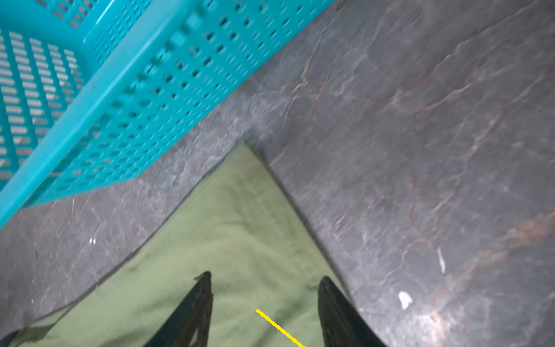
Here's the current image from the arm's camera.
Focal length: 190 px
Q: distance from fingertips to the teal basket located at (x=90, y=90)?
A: 11.3 centimetres.
